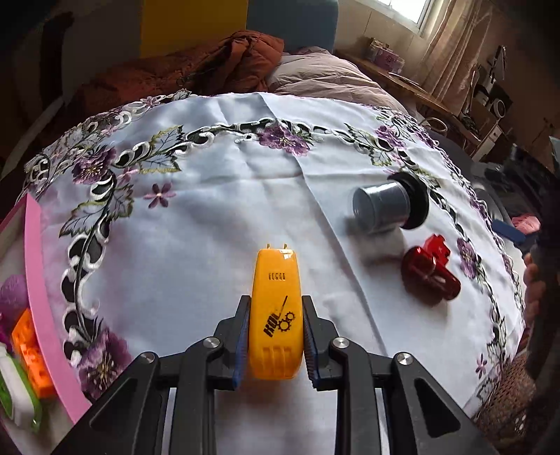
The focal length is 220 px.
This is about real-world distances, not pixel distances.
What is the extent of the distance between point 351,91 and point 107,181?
1.739ft

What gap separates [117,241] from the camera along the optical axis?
0.137 metres

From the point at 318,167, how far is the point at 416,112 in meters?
1.062

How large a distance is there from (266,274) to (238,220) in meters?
0.069

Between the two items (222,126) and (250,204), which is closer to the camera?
(250,204)

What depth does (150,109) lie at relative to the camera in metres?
0.235

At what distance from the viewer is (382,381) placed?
0.061m

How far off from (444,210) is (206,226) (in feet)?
1.015

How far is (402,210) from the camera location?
0.159m

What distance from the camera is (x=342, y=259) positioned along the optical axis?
16.4cm

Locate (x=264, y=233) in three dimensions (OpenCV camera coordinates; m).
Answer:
(-0.008, -0.008, 0.162)

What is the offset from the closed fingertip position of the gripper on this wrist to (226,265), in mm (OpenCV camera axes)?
(-33, -20, 14)

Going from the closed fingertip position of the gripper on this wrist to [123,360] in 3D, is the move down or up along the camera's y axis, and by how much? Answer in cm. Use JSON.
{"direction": "down", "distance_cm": 4.0}

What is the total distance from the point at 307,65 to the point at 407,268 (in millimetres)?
576

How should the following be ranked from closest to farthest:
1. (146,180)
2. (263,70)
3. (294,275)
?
1. (294,275)
2. (146,180)
3. (263,70)

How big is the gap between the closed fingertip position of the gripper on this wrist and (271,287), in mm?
31

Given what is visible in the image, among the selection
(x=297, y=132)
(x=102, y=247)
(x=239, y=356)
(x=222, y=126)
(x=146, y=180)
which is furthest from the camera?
(x=297, y=132)

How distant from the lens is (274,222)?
169 millimetres

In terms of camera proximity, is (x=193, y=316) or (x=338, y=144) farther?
(x=338, y=144)

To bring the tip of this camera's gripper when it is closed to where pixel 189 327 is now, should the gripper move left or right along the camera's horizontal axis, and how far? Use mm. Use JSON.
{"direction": "left", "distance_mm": 53}

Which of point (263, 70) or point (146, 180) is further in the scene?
point (263, 70)

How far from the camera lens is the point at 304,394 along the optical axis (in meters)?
0.109

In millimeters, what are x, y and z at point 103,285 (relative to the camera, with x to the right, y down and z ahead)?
(-129, 31, 122)

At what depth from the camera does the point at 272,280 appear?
0.106 m

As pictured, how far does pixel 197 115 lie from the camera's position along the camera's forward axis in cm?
23.2

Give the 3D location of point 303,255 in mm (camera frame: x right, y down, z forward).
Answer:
(22, 8, 160)

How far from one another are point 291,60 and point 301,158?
1.719ft
